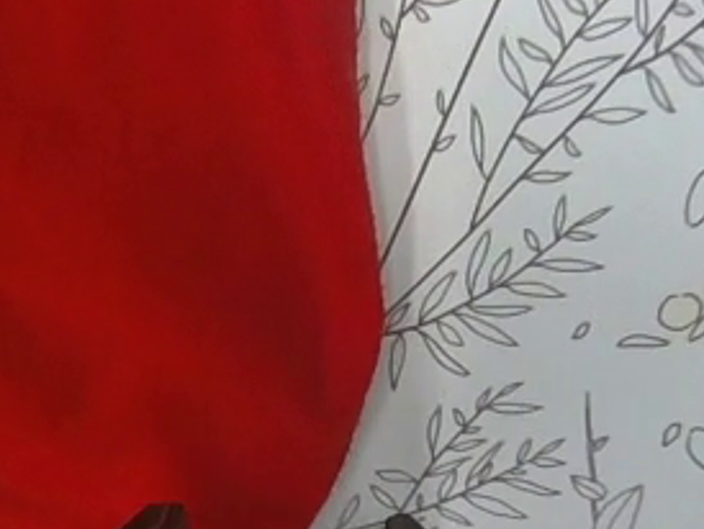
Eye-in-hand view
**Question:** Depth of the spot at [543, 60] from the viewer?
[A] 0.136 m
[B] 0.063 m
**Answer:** A

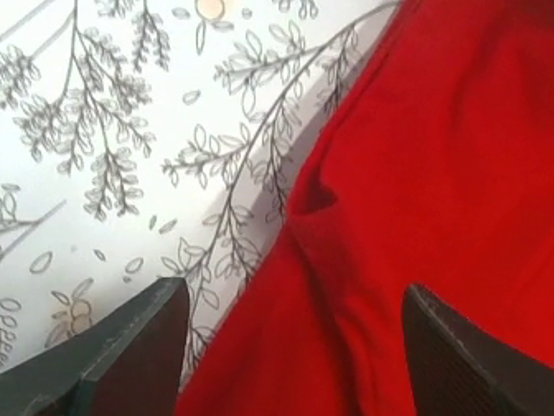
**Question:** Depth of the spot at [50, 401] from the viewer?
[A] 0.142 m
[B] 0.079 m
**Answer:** B

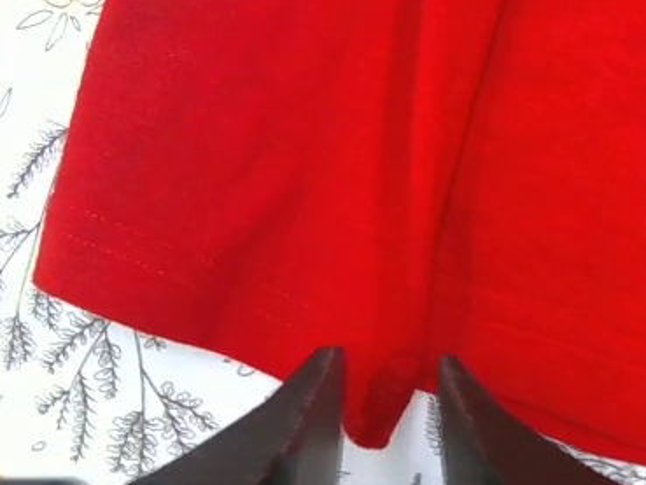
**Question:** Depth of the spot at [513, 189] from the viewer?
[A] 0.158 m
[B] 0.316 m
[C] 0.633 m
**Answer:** A

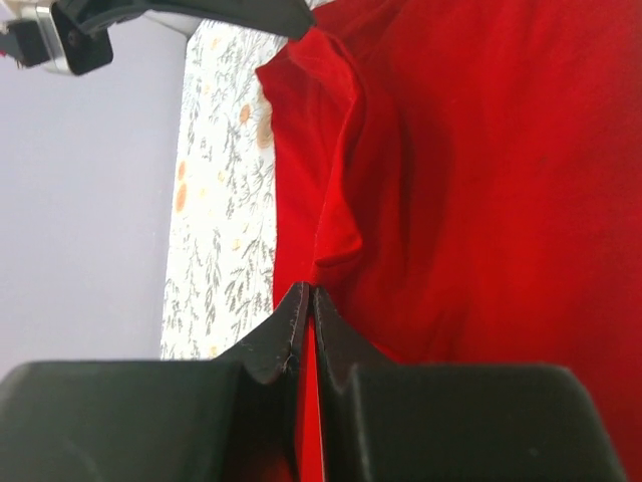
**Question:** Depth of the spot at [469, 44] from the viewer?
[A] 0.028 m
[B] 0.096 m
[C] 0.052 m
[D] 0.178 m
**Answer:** D

